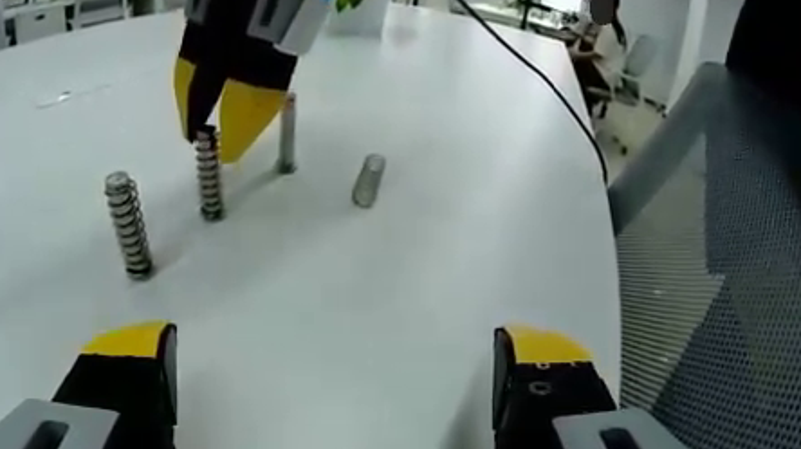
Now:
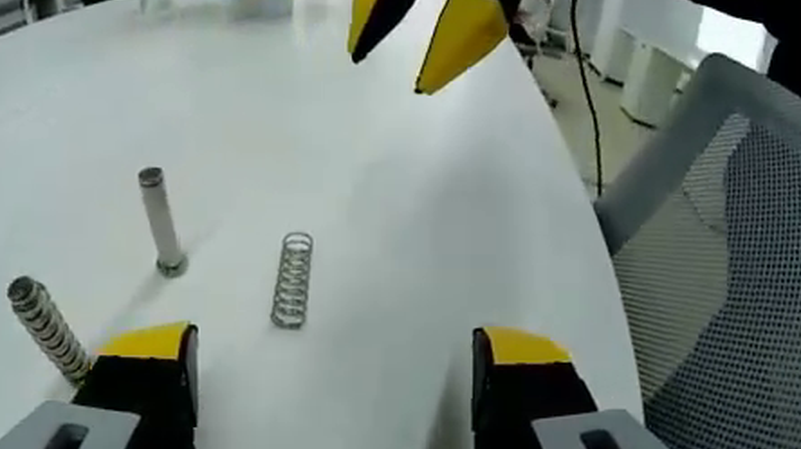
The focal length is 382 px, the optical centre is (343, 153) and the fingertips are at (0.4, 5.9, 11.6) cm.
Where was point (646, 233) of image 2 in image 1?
[646, 218]
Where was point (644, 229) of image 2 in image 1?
[644, 214]
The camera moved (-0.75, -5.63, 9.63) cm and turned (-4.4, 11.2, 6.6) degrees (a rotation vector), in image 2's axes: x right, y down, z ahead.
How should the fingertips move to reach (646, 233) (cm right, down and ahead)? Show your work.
Match in image 1: (646, 218)
Lens distortion: significant, but it mostly cancels in the depth
With the camera's turn undone = (646, 218) rotated by (4.4, -11.2, -6.6) degrees = (541, 155)
Parallax in x = 541 − 646 = -105 px
Pixels from centre = 541 − 343 = 198 px
Depth = (focal length × move right − pixels from centre × move ahead) ÷ parallax = (382 × (-0.75) − 198 × 9.63) ÷ (-105) = (-286.5 − 1906.74) ÷ (-105) = -2193.24 ÷ (-105) = 20.9 cm
Right of the camera ≈ 22.1 cm
Down from the camera ≈ 5.9 cm
From the fingertips = (right, down, depth) − fingertips = (22.1, 5.9, 20.9) − (0.4, 5.9, 11.6) = (21.7, 0.0, 9.3) cm
Would the fingertips close on that exact spot? no
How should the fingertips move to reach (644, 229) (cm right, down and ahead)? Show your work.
Match in image 1: (644, 214)
Lens distortion: significant, but it mostly cancels in the depth
With the camera's turn undone = (644, 214) rotated by (4.4, -11.2, -6.6) degrees = (539, 152)
Parallax in x = 539 − 644 = -105 px
Pixels from centre = 539 − 343 = 196 px
Depth = (focal length × move right − pixels from centre × move ahead) ÷ parallax = (382 × (-0.75) − 196 × 9.63) ÷ (-105) = (-286.5 − 1887.48) ÷ (-105) = -2173.98 ÷ (-105) = 20.7 cm
Right of the camera ≈ 21.7 cm
Down from the camera ≈ 5.5 cm
From the fingertips = (right, down, depth) − fingertips = (21.7, 5.5, 20.7) − (0.4, 5.9, 11.6) = (21.3, -0.4, 9.1) cm
Would the fingertips close on that exact spot? no
